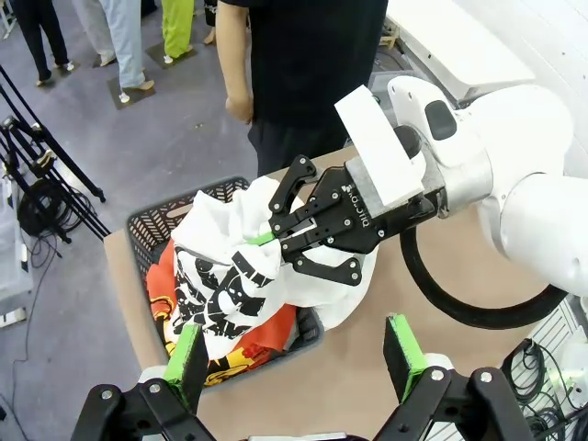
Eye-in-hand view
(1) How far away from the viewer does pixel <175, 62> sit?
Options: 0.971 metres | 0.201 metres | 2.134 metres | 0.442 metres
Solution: 2.134 metres
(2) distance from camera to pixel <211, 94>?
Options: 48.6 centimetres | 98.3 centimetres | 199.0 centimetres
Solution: 199.0 centimetres
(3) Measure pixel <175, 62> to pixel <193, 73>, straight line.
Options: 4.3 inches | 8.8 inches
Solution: 8.8 inches
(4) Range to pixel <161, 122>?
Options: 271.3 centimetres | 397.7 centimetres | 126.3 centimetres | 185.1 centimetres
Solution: 185.1 centimetres
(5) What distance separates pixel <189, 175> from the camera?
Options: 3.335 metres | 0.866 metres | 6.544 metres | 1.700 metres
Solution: 1.700 metres
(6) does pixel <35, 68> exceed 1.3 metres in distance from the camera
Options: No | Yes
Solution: Yes
